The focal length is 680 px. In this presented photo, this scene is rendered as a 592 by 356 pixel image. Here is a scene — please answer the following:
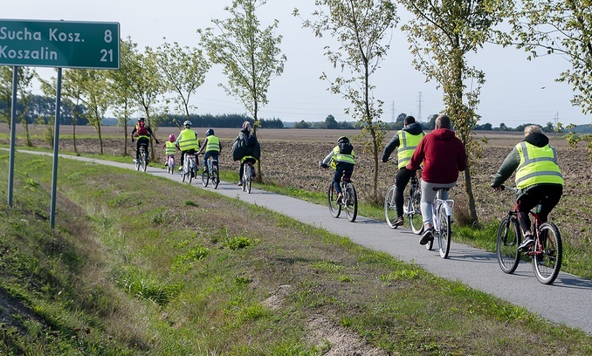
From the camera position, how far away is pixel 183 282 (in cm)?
990

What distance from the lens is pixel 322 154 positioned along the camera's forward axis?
53.2m

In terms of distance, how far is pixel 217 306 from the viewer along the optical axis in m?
8.24

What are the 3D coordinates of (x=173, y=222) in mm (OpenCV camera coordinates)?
(-2436, 893, 13613)

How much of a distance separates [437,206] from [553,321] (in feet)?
13.5

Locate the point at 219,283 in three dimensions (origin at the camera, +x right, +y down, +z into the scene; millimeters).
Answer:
(-1013, 1396, 9081)

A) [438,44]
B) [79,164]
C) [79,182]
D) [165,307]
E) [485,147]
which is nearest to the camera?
[165,307]

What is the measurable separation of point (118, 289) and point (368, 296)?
3970 mm

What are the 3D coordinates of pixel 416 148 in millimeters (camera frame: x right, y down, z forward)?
(1908, -461, 10795)

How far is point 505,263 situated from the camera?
9.12 metres

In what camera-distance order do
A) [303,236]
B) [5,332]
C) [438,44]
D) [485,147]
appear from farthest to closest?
[485,147]
[438,44]
[303,236]
[5,332]

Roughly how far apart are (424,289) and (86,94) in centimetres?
4045

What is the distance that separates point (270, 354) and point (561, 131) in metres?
6.79

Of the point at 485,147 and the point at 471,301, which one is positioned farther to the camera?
the point at 485,147

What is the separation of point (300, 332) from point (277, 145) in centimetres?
6251

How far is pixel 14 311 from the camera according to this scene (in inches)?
240

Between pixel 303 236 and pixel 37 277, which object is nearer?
pixel 37 277

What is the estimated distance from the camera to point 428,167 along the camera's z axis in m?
10.6

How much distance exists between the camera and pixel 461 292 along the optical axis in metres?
7.53

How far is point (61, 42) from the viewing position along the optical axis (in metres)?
11.3

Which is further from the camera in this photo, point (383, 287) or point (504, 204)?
point (504, 204)

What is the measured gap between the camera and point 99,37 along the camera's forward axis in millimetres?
11298

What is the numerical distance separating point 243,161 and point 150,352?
14.2 meters
